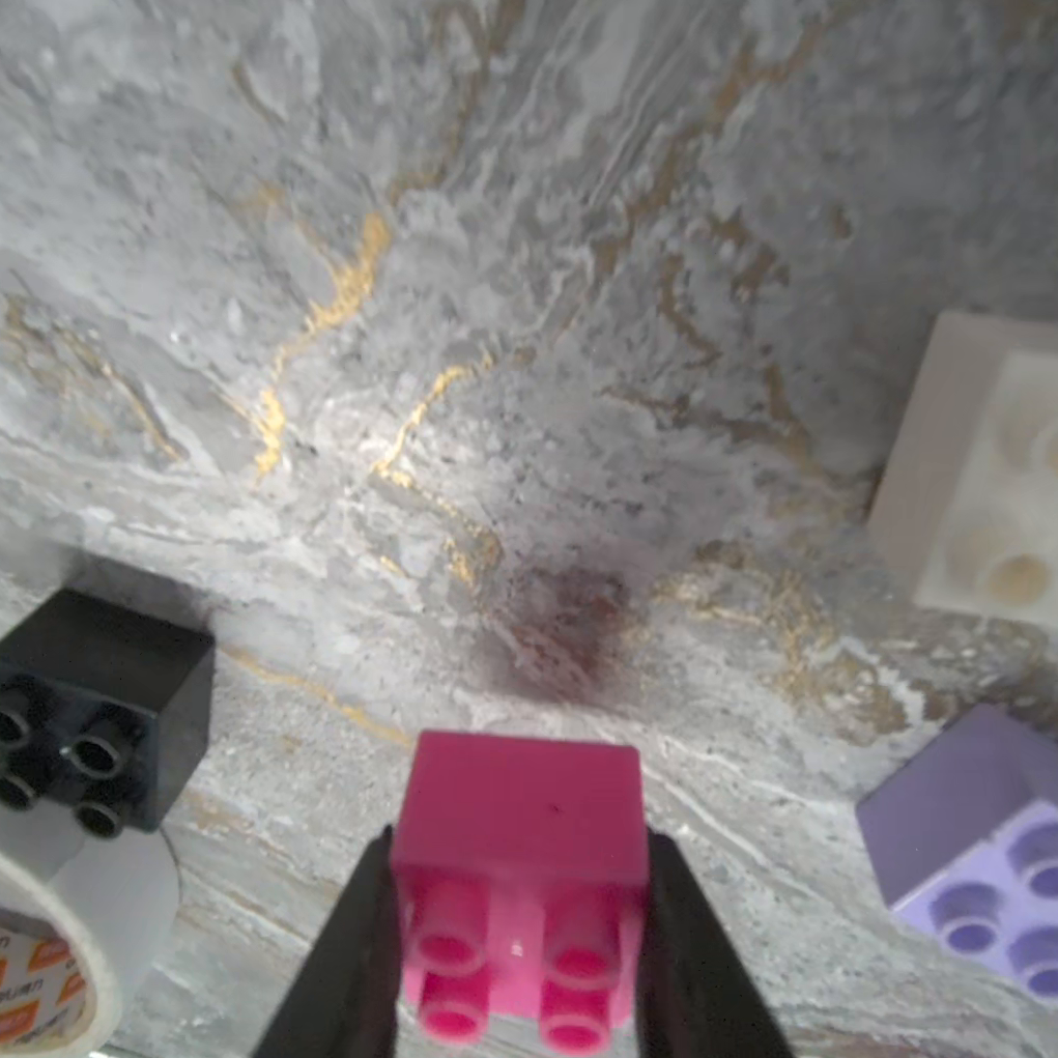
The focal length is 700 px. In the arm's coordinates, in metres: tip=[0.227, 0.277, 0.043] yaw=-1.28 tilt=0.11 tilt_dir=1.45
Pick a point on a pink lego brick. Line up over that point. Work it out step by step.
Pink lego brick: at (521, 875)
Where the gripper would land: (531, 878)
Gap right in the image ≈ 0.000 m
Gap up in the image ≈ 0.009 m
Image right, in the arm's axes = (cos(yaw), sin(yaw)) = (cos(-1.28), sin(-1.28)) = (0.287, -0.958)
Image up, in the arm's axes = (-sin(yaw), cos(yaw)) = (0.958, 0.287)
Move = gap right * image right + gap up * image up = 0.000 * (0.287, -0.958) + 0.009 * (0.958, 0.287) = (0.009, 0.003) m
Goal = tip + move = (0.227, 0.277) + (0.009, 0.003) = (0.236, 0.280) m
Length of the move = sqrt(0.009^2 + 0.003^2) = 0.009 m
Already lined up (within 0.02 m)? 0.009 < 0.02, so yes
